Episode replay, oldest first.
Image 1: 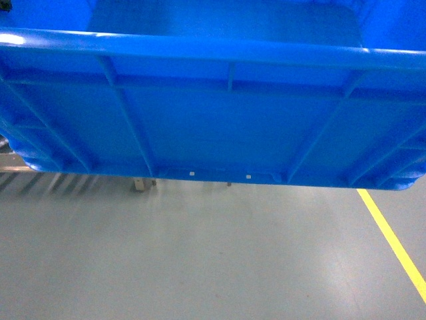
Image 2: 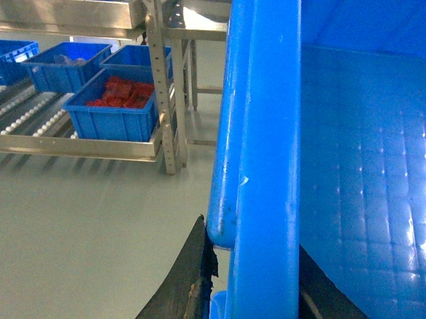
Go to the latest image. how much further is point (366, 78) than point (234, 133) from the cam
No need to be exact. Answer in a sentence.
The depth of point (366, 78) minus the depth of point (234, 133) comes out to 20 centimeters.
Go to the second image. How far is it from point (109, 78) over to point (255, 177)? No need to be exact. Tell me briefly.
Point (109, 78) and point (255, 177) are 155 centimeters apart.
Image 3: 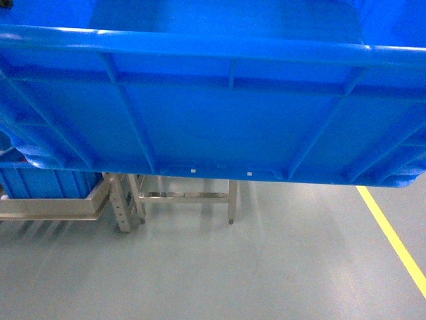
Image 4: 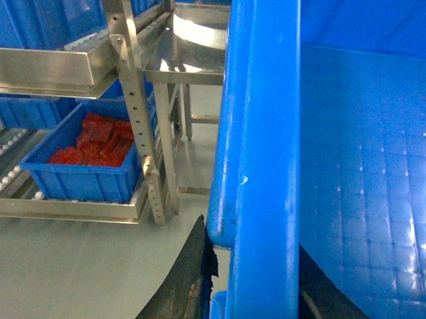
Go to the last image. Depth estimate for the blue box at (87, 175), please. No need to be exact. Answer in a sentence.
The camera is separated from the blue box at (87, 175) by 88 centimeters.
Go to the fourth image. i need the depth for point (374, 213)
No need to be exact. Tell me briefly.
Judging by eye, point (374, 213) is 23 centimeters from the camera.
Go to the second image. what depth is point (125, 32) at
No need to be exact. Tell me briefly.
The distance between the lens and point (125, 32) is 83 centimeters.
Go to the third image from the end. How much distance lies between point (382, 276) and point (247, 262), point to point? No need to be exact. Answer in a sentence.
Measured point to point, point (382, 276) and point (247, 262) are 20 centimeters apart.
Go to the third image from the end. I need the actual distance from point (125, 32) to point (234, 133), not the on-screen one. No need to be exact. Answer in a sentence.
Measured in 3D, the distance from point (125, 32) to point (234, 133) is 91 centimeters.
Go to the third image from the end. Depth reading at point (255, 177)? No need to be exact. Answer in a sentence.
From where the picture was taken, point (255, 177) is about 7 centimeters away.
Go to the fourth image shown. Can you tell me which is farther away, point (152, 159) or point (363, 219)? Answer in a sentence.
Measured from the camera, the farther of point (152, 159) and point (363, 219) is point (152, 159).
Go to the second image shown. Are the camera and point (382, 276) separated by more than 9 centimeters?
yes
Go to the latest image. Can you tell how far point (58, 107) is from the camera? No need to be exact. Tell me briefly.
Point (58, 107) is at a depth of 125 centimeters.
